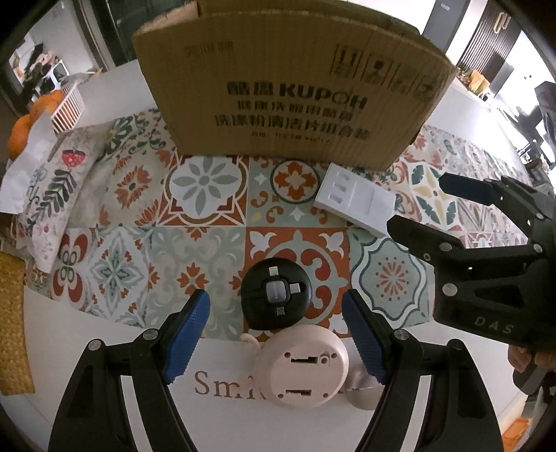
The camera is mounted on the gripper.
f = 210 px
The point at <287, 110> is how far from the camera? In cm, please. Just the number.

14.6

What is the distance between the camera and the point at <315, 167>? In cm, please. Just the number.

21.3

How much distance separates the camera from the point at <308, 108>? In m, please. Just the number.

0.142

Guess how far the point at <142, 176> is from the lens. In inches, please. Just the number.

8.1

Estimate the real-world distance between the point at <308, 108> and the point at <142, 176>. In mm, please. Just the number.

192

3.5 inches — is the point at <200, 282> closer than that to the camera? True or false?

False

